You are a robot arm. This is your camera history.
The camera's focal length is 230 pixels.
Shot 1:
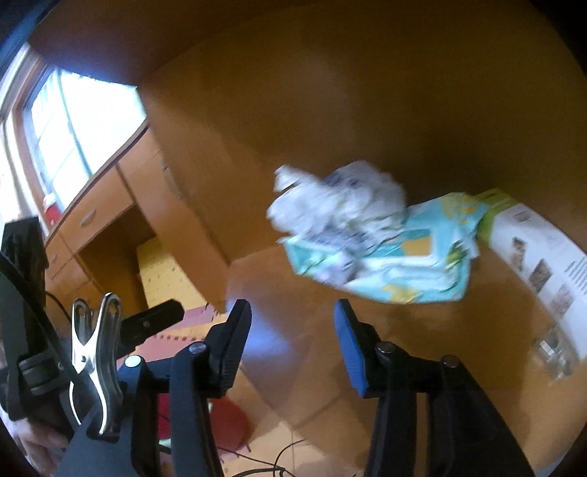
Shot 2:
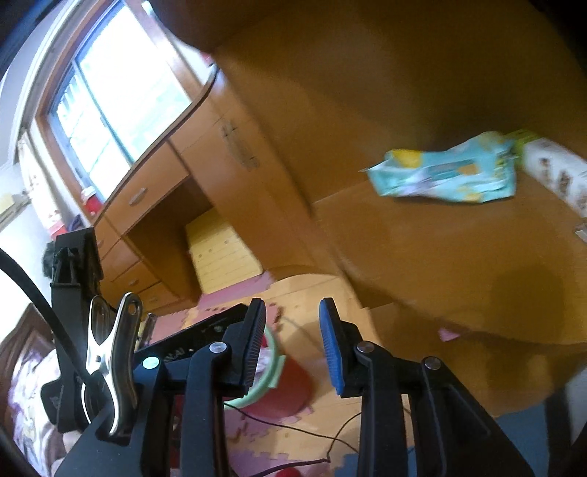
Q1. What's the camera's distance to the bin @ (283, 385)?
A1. 0.439 m.

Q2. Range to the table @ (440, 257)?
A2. 0.173 m.

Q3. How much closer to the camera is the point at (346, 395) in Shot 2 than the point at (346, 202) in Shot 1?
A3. 0.143 m.

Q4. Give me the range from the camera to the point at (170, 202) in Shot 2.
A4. 1.265 m.

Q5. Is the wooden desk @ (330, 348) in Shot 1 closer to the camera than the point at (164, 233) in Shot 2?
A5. Yes.

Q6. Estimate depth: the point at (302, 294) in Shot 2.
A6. 0.902 m.

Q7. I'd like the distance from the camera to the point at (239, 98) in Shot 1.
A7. 0.227 m.

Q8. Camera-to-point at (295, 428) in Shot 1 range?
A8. 0.126 m.

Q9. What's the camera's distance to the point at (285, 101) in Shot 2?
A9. 0.289 m.

